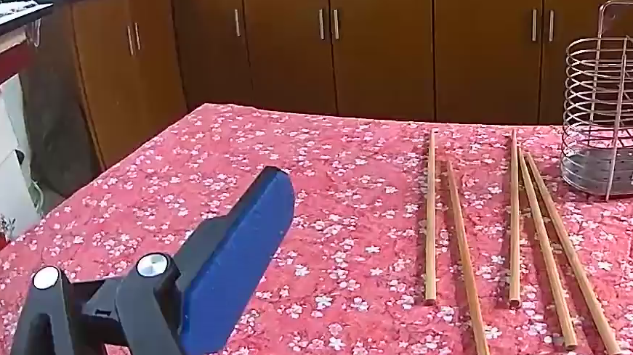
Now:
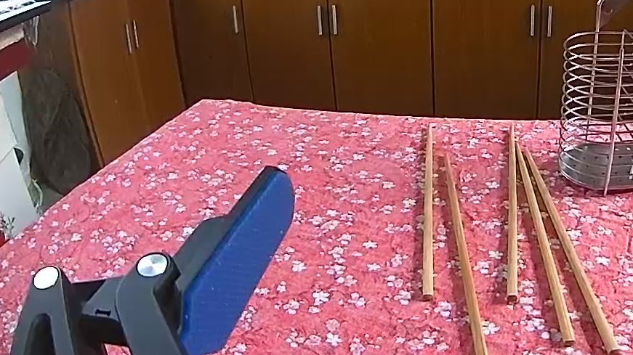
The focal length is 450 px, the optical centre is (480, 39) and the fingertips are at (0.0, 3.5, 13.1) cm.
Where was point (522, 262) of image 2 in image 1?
[525, 267]
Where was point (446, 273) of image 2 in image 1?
[449, 277]
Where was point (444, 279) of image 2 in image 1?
[447, 284]
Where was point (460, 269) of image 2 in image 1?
[462, 274]
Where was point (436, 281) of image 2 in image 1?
[439, 286]
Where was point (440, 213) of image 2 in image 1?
[442, 218]
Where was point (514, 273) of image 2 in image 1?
[517, 278]
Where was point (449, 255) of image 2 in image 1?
[452, 259]
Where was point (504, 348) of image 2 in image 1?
[506, 353]
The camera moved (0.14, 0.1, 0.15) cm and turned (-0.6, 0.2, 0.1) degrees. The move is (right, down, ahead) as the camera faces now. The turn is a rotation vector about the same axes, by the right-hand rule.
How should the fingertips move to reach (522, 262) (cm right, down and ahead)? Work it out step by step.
Match in image 1: (525, 267)
Lens distortion: too large to triangulate
Depth by eye: about 29.6 cm
Right of the camera: about 3.1 cm
Down from the camera: about 16.2 cm
Offset = (right, down, depth) - fingertips = (3.1, 16.2, 29.6) - (0.0, 3.5, 13.1) = (3.1, 12.7, 16.5) cm
Is that point where the fingertips would close? no
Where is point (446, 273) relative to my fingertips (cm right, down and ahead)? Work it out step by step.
Match in image 1: (449, 277)
Lens distortion: too large to triangulate
Depth by eye: about 28.4 cm
Right of the camera: about -2.4 cm
Down from the camera: about 16.5 cm
Offset = (right, down, depth) - fingertips = (-2.4, 16.5, 28.4) - (0.0, 3.5, 13.1) = (-2.4, 13.0, 15.3) cm
Is that point where the fingertips would close? no
